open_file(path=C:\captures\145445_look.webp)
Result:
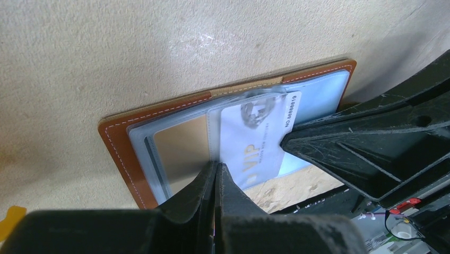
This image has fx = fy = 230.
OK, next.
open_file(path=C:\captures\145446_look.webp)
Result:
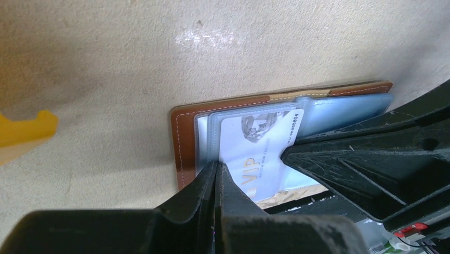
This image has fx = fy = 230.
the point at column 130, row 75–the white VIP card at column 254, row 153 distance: 0.091 meters
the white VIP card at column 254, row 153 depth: 0.154 meters
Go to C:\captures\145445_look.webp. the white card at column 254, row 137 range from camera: 0.151 meters
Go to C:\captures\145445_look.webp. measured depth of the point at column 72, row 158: 0.115 meters
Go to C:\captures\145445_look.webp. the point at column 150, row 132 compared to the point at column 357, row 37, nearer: the point at column 150, row 132
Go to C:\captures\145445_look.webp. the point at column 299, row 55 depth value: 0.133 meters
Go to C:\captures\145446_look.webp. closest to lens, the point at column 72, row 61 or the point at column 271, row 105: the point at column 72, row 61
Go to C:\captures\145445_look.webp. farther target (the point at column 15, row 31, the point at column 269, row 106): the point at column 269, row 106
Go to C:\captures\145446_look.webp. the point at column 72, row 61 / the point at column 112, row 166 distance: 0.063 meters
